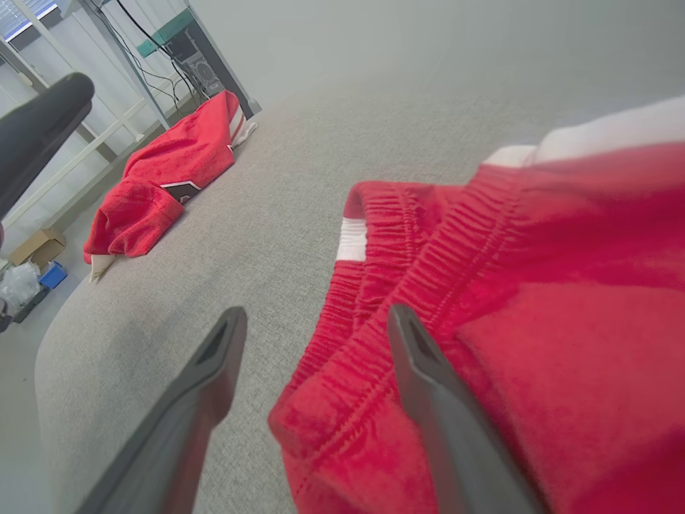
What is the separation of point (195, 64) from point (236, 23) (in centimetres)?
57.0

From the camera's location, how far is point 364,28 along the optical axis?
69.3cm

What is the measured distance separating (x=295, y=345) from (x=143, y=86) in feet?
5.738

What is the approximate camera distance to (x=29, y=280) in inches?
54.85

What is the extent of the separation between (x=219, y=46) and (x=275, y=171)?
2.887ft

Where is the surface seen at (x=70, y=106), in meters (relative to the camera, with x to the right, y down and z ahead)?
(-0.108, -0.061, 0.134)

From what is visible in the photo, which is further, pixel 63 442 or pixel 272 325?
pixel 63 442

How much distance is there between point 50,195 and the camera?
175.7 cm

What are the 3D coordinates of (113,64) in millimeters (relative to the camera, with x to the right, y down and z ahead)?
(-1229, -1037, 1843)

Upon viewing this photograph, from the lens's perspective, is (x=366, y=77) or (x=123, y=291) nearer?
(x=123, y=291)

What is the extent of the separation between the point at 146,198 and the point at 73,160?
6.517ft

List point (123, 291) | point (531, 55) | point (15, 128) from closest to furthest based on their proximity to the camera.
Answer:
point (15, 128) < point (531, 55) < point (123, 291)

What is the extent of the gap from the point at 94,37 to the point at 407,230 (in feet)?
7.775

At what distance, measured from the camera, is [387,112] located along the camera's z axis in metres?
0.286

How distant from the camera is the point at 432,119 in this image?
0.242 metres

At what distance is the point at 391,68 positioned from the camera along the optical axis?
37.3 centimetres

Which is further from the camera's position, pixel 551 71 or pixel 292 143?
pixel 292 143

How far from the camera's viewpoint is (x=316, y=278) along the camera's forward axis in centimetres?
18.2

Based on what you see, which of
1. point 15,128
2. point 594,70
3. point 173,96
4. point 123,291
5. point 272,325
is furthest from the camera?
point 173,96

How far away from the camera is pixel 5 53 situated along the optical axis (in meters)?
1.527

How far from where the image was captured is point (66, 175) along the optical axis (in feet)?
5.872

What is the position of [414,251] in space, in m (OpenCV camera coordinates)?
(0.024, -0.002, 0.122)

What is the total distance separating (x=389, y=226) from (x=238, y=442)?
110 mm
